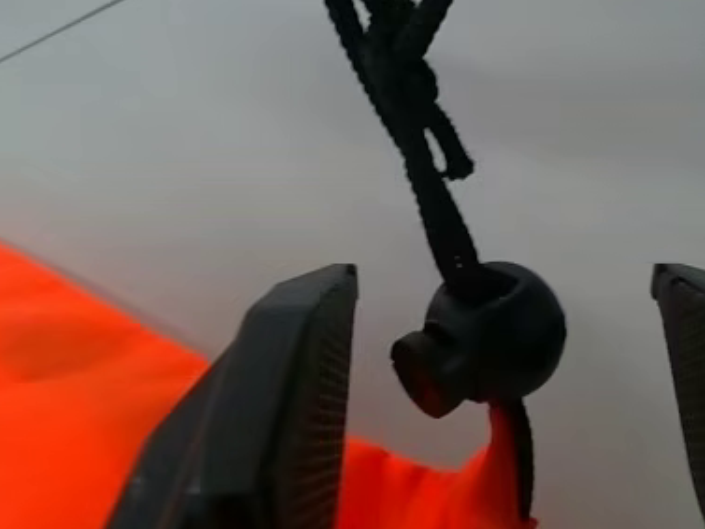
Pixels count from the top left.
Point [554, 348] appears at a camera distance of 101 mm.
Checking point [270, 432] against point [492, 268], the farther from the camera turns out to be point [492, 268].
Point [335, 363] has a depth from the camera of 95 mm.
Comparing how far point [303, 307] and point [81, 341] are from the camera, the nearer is point [303, 307].
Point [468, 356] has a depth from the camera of 98 mm.
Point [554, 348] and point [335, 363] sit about 31 mm from each other.
